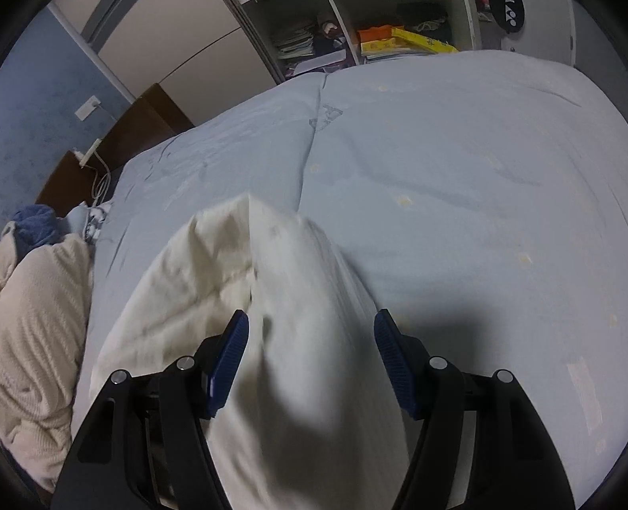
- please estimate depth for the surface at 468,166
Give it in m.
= 0.201
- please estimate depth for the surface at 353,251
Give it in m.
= 0.217
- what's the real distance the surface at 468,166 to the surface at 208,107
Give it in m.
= 1.331
